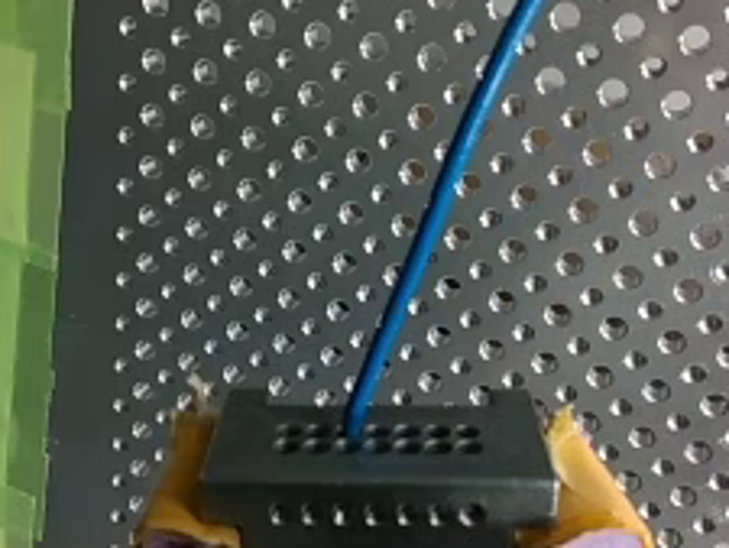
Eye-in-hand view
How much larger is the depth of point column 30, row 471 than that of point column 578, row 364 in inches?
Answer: 4 inches
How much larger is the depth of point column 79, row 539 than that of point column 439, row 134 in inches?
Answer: 5 inches
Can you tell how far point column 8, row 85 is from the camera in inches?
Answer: 15 inches
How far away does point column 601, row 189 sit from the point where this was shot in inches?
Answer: 13 inches
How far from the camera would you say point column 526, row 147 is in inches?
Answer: 13 inches
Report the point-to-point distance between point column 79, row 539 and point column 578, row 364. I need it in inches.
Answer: 10 inches
